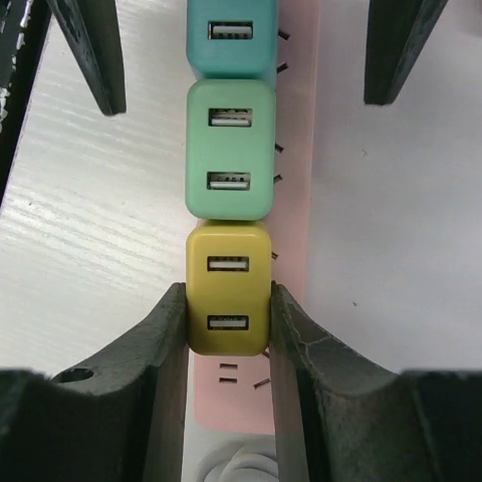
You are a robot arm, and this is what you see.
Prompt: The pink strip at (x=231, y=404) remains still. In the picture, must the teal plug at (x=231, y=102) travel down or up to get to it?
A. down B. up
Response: A

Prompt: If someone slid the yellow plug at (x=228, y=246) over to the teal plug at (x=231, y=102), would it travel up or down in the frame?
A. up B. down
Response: A

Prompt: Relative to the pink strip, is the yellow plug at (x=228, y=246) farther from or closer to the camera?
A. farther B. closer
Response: B

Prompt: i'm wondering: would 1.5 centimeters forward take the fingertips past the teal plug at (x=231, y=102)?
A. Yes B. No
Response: B

